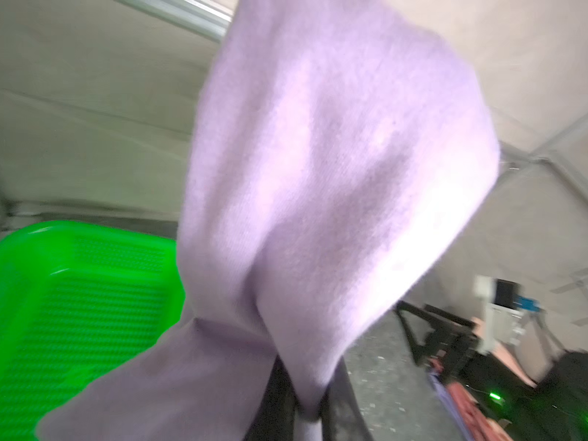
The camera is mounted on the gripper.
Straight-line distance, the point at (208, 128) to the cloth at pixel (331, 172): 1.4 in.
The depth of the cloth at pixel (331, 172) is 2.5 in.
The depth of the point at (559, 124) is 24.7 in.
The range from the camera to the point at (99, 228) is 17.0 in.
Between the point at (454, 358) and the point at (512, 58), the more distant from the lens is the point at (512, 58).
In camera coordinates, the point at (422, 418) has a depth of 23.2 in.
From the viewpoint of this photo, the point at (208, 128) is 2.6 in away.
The point at (454, 358) and the point at (99, 228) sit about 22.0 in from each other.
